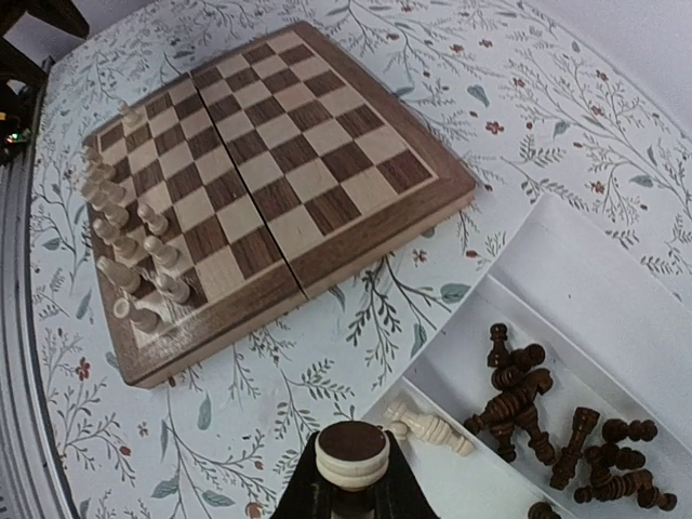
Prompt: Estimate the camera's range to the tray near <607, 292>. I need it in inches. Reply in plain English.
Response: The distance between the camera and the tray near <607, 292> comes out to 8.9 inches.

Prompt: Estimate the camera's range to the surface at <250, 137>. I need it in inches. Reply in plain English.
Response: The distance between the camera and the surface at <250, 137> comes out to 11.2 inches.

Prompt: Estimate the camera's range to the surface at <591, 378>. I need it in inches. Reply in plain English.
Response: The distance between the camera and the surface at <591, 378> comes out to 7.6 inches.

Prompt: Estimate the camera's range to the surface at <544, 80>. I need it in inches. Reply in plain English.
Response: The distance between the camera and the surface at <544, 80> comes out to 12.7 inches.

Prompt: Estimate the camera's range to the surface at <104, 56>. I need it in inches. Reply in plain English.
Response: The distance between the camera and the surface at <104, 56> comes out to 17.6 inches.

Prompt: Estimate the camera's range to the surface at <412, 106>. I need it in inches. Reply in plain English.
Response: The distance between the camera and the surface at <412, 106> comes out to 12.5 inches.

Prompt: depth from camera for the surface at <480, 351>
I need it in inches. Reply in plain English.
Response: The distance between the camera and the surface at <480, 351> comes out to 8.8 inches.

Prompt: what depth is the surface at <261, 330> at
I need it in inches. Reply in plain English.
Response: Measured from the camera, the surface at <261, 330> is 9.6 inches away.

